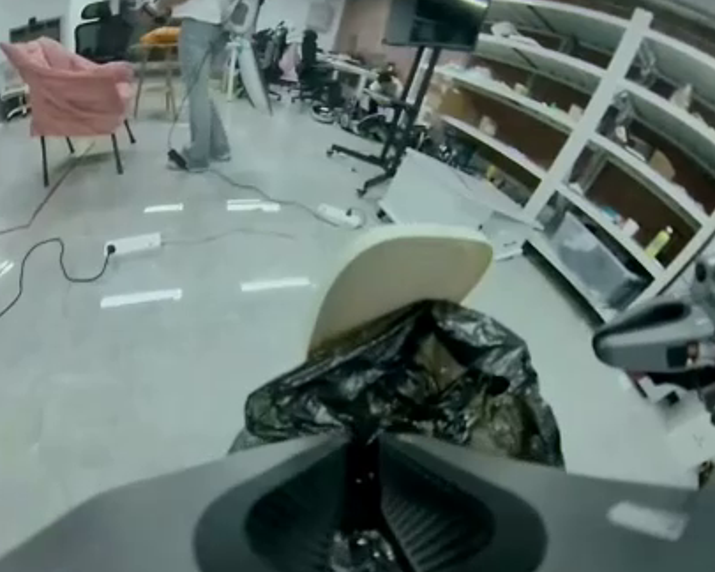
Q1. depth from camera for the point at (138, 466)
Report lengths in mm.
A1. 434 millimetres.

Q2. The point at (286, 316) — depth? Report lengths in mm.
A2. 881 millimetres.

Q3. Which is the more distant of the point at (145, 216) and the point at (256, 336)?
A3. The point at (145, 216).

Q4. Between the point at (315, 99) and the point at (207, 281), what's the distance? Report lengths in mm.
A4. 4427 millimetres.

